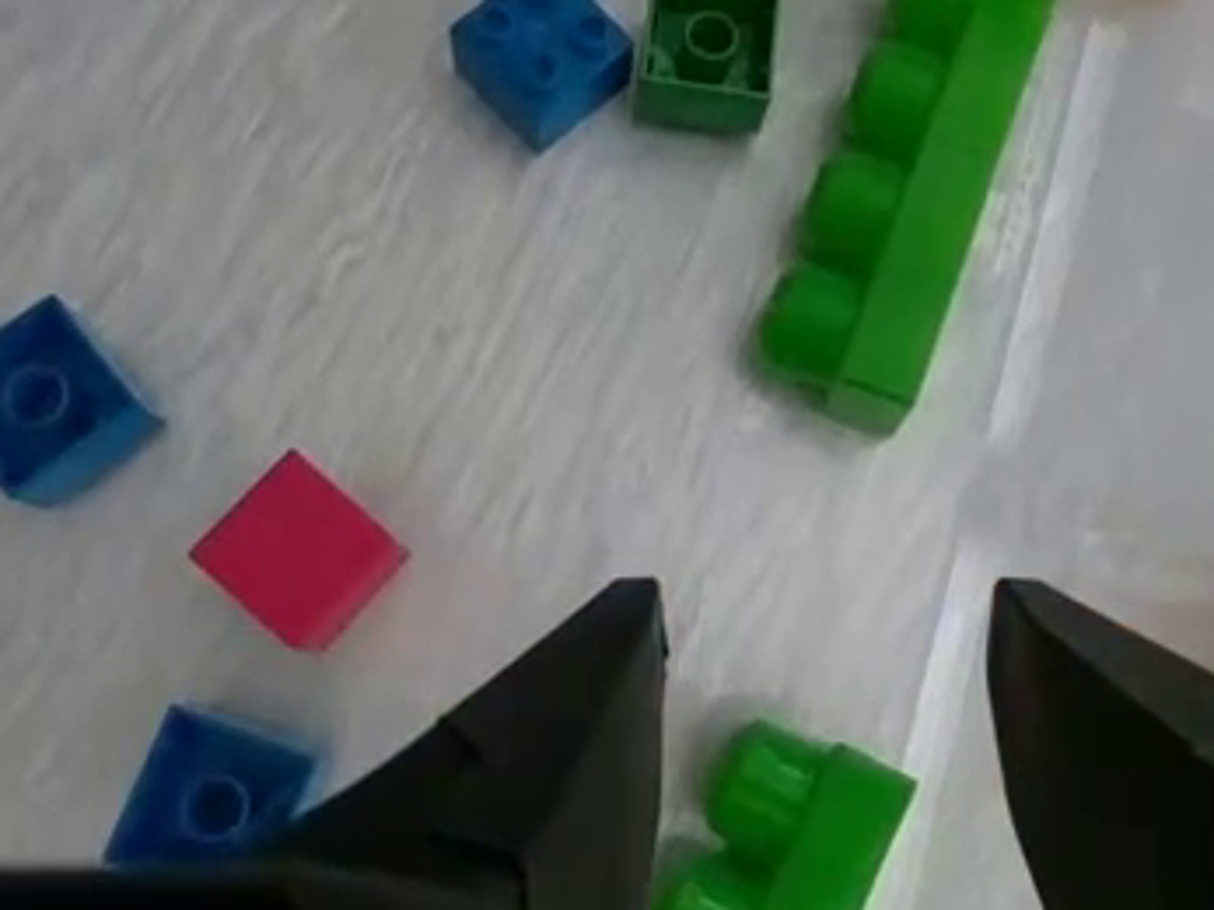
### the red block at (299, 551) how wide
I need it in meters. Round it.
0.03 m

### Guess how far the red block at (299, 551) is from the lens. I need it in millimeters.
230 mm

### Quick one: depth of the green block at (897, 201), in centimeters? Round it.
27 cm

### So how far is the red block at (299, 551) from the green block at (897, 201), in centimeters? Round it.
16 cm

